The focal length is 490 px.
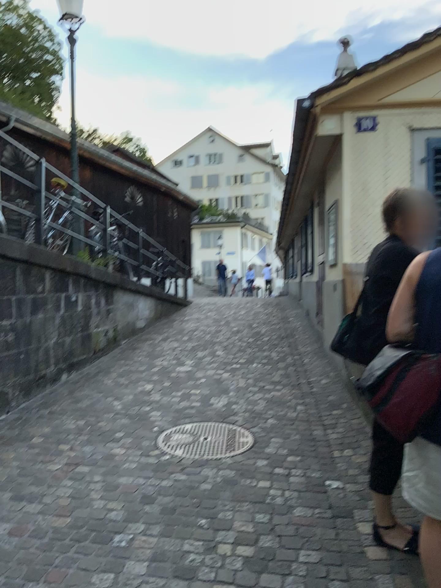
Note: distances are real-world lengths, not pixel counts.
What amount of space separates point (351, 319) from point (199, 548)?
51.2 inches

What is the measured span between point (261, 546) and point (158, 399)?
98.3 inches

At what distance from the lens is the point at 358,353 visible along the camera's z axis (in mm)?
2373

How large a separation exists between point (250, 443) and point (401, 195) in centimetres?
218

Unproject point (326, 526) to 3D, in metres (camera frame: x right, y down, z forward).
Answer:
(0.55, 1.22, 2.50)

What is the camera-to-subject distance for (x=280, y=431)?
12.7 ft

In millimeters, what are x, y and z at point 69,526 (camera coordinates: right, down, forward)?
(-767, 1214, 2484)

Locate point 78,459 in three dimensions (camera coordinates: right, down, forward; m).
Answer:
(-0.96, 1.17, 3.31)

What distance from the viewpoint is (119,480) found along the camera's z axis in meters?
3.00

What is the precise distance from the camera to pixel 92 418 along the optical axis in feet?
13.6

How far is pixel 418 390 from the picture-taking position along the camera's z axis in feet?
5.21

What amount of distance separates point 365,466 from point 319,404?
1.34 metres

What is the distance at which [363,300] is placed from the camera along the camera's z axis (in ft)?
7.48

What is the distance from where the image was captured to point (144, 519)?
2557 mm

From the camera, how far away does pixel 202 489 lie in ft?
9.48

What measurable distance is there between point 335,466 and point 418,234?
5.74ft

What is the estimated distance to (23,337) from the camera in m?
4.61
